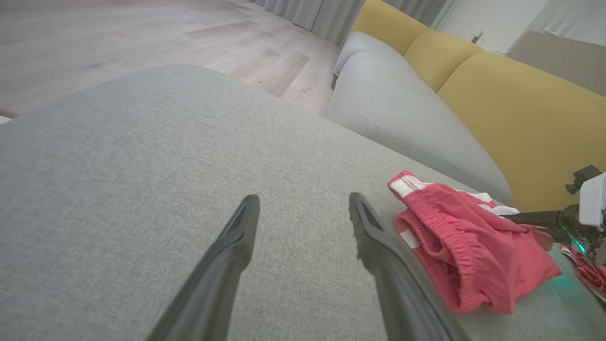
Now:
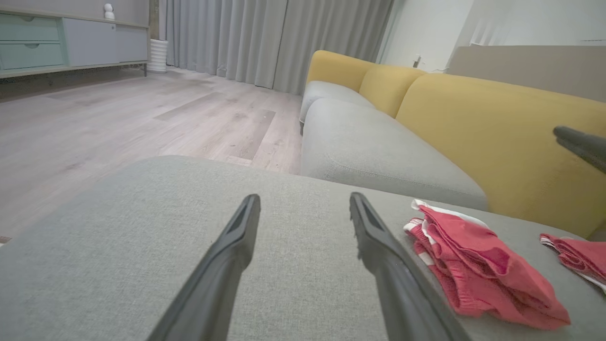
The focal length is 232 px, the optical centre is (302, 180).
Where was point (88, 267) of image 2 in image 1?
[114, 154]
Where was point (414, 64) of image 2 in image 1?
[474, 39]
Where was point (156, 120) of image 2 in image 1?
[185, 36]
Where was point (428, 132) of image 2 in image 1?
[468, 116]
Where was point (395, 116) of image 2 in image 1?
[437, 91]
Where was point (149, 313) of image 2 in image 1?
[175, 213]
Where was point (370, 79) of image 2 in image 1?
[420, 45]
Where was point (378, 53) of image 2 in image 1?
[436, 17]
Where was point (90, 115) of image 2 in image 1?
[118, 16]
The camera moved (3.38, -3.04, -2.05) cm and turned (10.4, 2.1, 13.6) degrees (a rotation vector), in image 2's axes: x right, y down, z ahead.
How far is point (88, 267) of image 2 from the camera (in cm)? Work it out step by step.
Same point in image 1: (114, 154)
Lens distortion: too large to triangulate
Depth by eye: about 20.7 cm
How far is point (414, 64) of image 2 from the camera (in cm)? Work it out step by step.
Same point in image 1: (474, 39)
Lens distortion: too large to triangulate
Depth by eye: about 217.9 cm
